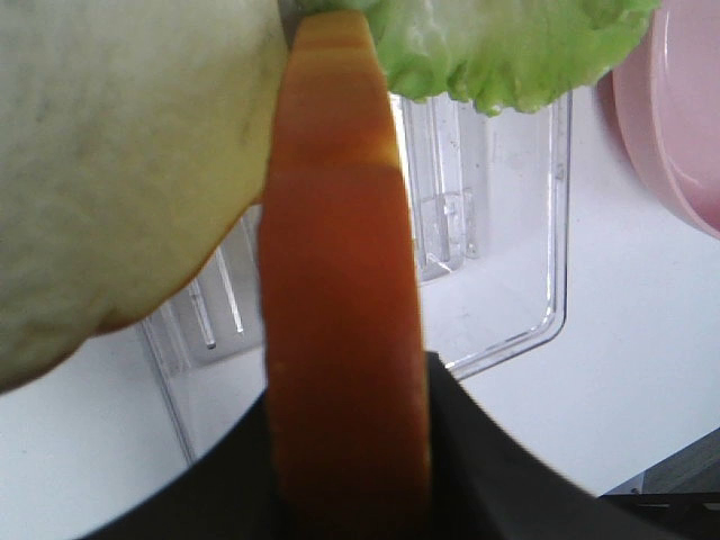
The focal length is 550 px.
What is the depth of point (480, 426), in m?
0.086
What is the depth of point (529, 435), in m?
0.296
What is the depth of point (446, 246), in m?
0.228
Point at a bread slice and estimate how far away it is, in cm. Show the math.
Location: (343, 281)
Edges: (260, 283), (415, 273)
Size in pixels = √((415 − 260)² + (283 − 273)²) = 155 px
True size ≈ 1.8 cm
Distance = focal length × true size / size in pixels = 550 × 1.8 / 155 = 6.4 cm
